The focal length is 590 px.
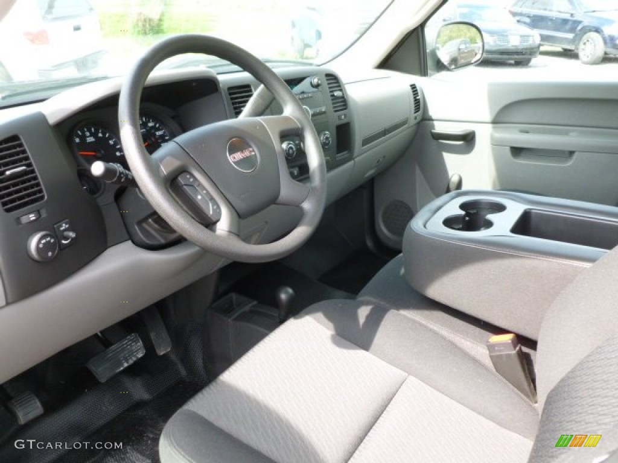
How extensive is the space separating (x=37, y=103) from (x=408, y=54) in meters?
1.73

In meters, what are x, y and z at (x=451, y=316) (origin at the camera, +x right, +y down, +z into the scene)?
(0.34, 0.20, 1.40)

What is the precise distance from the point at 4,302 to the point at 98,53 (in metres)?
0.80

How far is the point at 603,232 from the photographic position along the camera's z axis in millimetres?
1414

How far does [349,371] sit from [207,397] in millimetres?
290

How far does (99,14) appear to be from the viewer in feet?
5.38

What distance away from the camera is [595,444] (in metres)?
0.51

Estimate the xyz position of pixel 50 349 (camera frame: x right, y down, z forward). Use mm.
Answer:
(-562, 258, 1279)

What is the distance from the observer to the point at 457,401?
1.11m

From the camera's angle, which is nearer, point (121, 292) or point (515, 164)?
point (121, 292)

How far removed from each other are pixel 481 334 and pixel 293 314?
0.75 metres

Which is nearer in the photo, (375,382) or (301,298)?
(375,382)

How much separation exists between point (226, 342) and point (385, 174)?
1211 mm

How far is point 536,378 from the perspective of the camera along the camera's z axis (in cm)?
105

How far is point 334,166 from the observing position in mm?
2027

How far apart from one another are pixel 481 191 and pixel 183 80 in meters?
0.89

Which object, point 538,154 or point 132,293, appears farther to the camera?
point 538,154

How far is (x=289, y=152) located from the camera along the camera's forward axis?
5.09ft

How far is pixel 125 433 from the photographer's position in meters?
1.71

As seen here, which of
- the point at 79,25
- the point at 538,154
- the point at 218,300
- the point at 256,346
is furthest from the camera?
the point at 538,154

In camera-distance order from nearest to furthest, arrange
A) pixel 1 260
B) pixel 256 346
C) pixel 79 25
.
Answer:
pixel 1 260 → pixel 256 346 → pixel 79 25

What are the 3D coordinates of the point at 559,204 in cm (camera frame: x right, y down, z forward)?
(65, -7, 153)

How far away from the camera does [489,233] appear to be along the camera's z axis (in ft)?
4.53
